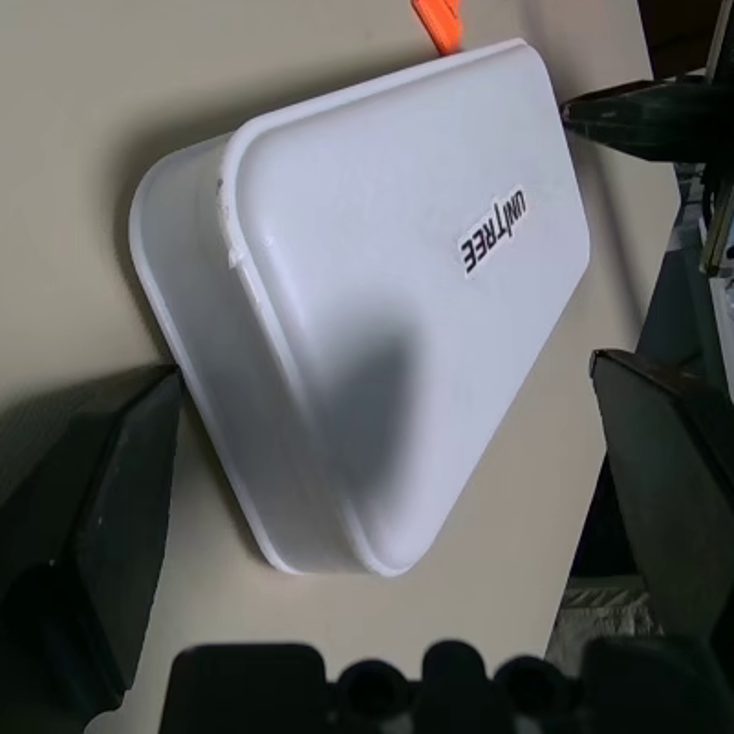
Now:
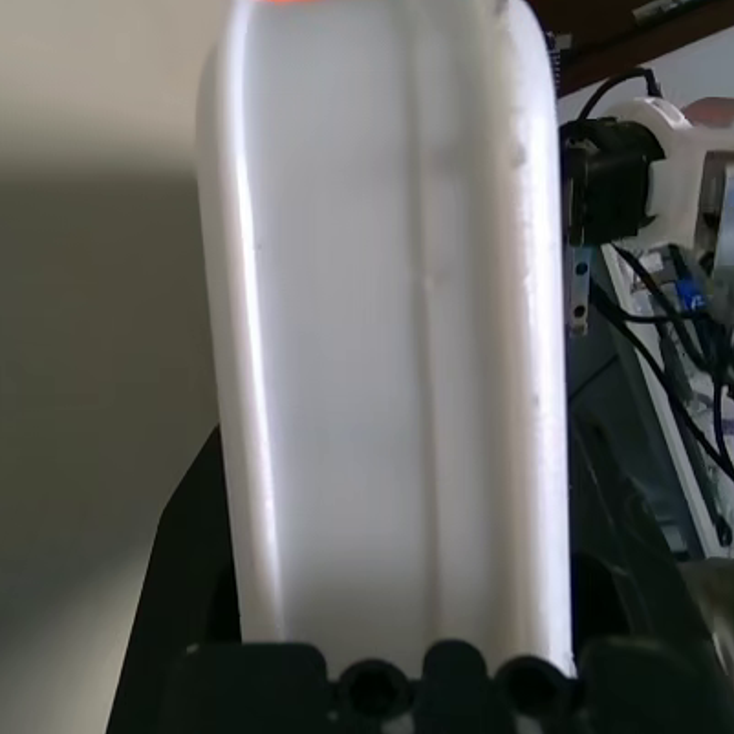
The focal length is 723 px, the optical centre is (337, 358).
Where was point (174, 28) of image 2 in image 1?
out of view
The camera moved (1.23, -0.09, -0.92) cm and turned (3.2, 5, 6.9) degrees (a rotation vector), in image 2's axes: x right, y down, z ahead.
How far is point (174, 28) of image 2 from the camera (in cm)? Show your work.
In image 1: out of view, so can't triangulate
Depth by eye ≈ 18.8 cm
